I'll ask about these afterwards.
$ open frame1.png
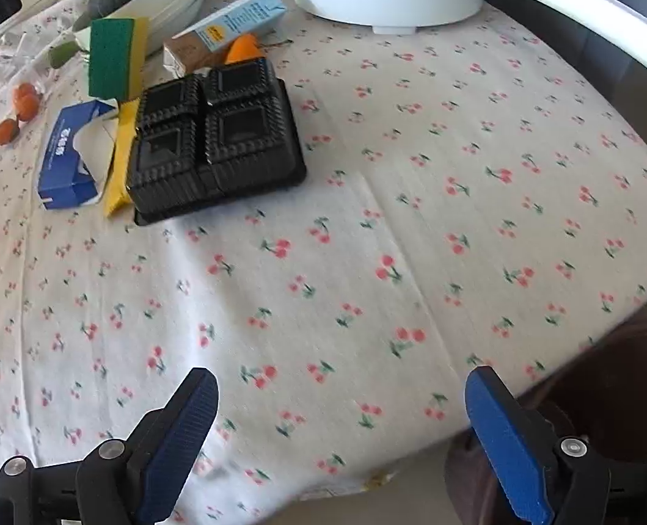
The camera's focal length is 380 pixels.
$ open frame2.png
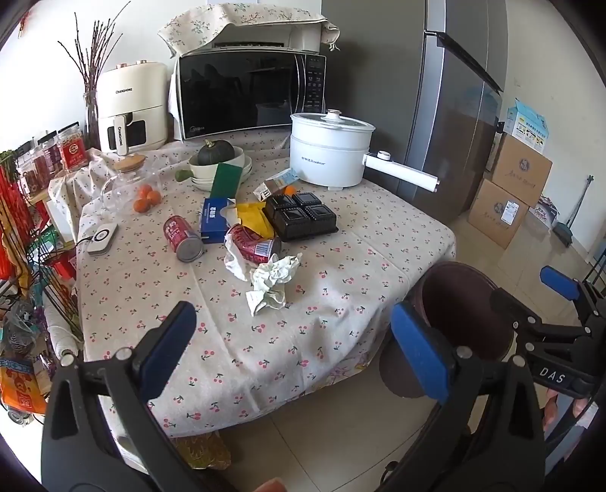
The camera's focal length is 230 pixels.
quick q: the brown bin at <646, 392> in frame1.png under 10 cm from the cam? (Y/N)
N
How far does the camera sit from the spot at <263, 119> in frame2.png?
63.8 cm, roughly.
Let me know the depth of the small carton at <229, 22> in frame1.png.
Roughly 28.4 cm from the viewpoint.
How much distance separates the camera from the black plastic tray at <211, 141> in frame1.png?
It's 20.5 cm away.
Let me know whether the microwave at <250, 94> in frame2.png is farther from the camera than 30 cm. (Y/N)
Y
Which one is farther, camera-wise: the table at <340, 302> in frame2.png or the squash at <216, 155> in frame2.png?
The squash sits farther back.
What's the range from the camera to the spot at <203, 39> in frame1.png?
27.7 cm.
